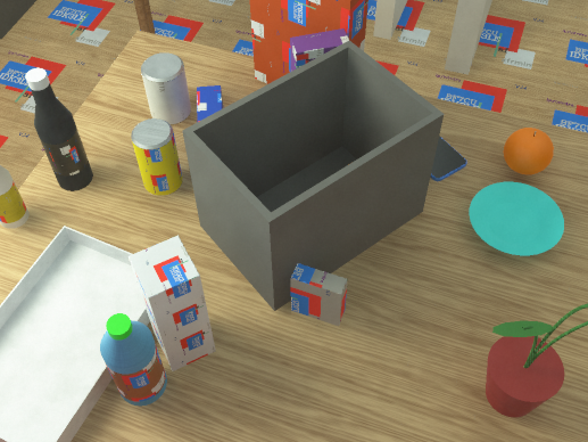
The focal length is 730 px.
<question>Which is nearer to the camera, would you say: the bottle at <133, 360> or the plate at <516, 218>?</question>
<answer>It looks like the bottle is nearer.</answer>
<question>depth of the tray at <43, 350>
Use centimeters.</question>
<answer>103.5 cm, roughly.</answer>
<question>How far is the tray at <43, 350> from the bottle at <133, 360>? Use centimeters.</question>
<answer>I'd say 21.7 cm.</answer>
